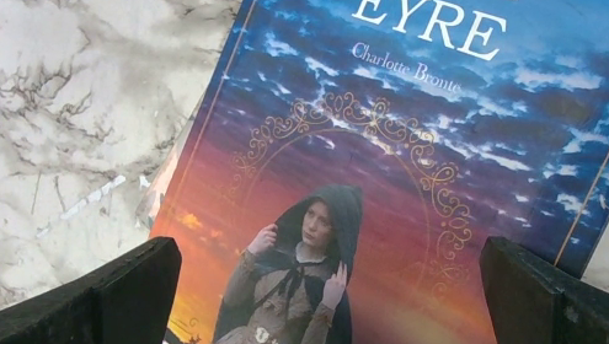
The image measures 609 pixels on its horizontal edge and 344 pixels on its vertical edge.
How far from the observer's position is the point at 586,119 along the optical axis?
5.34 inches

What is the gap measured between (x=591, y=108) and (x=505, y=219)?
3.7 cm

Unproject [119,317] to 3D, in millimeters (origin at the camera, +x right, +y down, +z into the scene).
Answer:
(-38, 30, 113)

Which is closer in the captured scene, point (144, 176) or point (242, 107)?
point (242, 107)

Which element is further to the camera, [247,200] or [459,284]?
[247,200]

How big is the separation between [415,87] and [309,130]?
0.039 m

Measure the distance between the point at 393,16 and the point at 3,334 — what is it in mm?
136

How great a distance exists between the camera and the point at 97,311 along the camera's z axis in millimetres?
103

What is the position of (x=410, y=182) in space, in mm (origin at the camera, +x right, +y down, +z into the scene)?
(33, 3, 161)

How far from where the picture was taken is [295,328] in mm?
176

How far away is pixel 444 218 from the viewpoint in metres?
0.154

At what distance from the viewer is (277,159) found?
0.187 metres

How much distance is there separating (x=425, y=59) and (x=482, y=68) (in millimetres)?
18

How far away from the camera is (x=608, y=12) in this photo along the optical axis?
136mm

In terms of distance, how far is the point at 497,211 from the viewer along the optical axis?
0.479 ft

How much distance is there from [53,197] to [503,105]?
0.330 metres

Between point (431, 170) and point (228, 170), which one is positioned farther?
point (228, 170)

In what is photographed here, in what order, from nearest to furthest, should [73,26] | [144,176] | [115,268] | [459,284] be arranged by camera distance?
[115,268] → [459,284] → [144,176] → [73,26]

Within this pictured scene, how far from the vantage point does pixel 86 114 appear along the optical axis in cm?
37.5

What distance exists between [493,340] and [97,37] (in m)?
0.332

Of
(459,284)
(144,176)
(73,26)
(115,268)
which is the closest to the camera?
(115,268)

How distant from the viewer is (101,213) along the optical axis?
14.27 inches

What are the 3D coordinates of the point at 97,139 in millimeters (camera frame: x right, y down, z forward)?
(-137, -22, 369)
